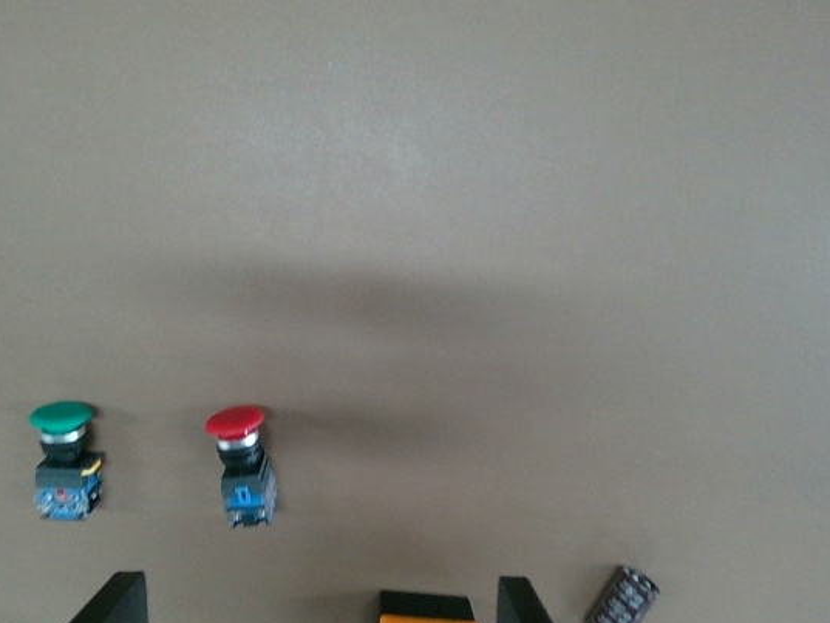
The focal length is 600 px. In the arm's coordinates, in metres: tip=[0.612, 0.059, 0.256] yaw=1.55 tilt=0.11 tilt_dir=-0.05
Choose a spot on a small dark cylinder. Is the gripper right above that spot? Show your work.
Small dark cylinder: at (622, 606)
Going straight down, the gripper lands at: (348, 375)
Error right in the picture ≈ 0.201 m
Error up in the picture ≈ -0.178 m
Picture right, in the arm's axes = (cos(yaw), sin(yaw)) = (cos(1.55), sin(1.55)) = (0.021, 1.000)
Picture up, in the arm's axes = (-sin(yaw), cos(yaw)) = (-1.000, 0.021)
Move = error right × picture right + error up × picture up = 0.201 × (0.021, 1.000) + (-0.178) × (-1.000, 0.021) = (0.182, 0.197) m
Target = tip + move = (0.612, 0.059) + (0.182, 0.197) = (0.794, 0.256) m
Distance to move = √(0.182² + 0.197²) = 0.268 m
Lined up (within 0.02 m)? 0.268 ≥ 0.02, so no
